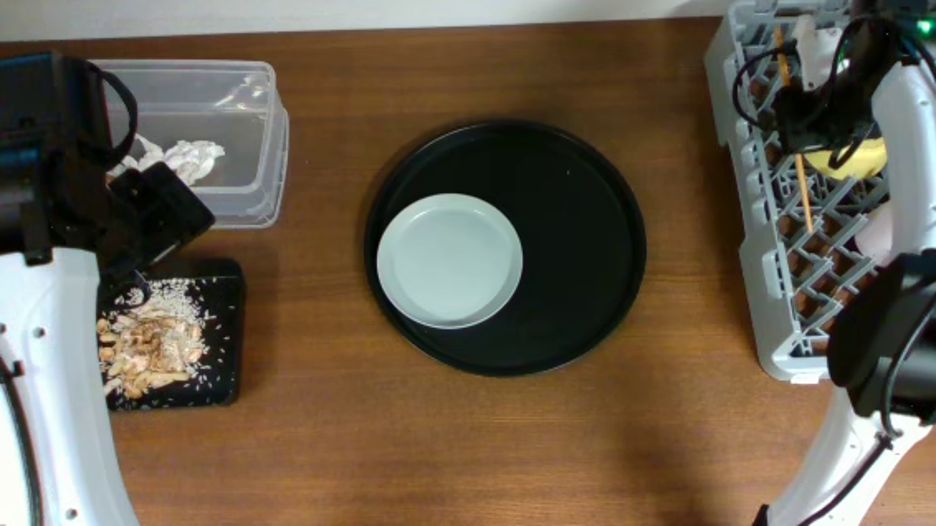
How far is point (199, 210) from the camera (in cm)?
59.9
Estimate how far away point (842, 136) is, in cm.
75.8
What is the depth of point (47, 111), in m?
0.448
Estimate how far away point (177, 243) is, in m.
0.576
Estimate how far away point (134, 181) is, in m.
0.572
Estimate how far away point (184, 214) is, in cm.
59.6
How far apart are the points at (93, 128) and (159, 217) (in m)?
0.108
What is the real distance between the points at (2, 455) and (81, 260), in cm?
10.4
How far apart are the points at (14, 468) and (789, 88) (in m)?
0.728
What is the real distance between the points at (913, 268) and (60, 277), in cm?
50.4
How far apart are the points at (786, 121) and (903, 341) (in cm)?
32.4
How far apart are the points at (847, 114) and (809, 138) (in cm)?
6.3
